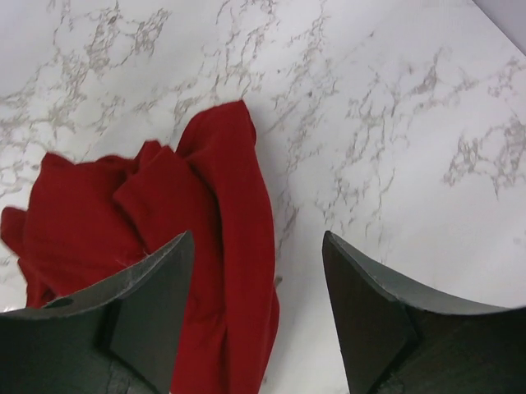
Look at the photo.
1. Sideways adjustment for the red cloth at 101,213?
Just about 11 cm to the left.
2. Would the gripper still be short of the red cloth at 101,213 after advancing 3 cm in the direction it points?
Yes
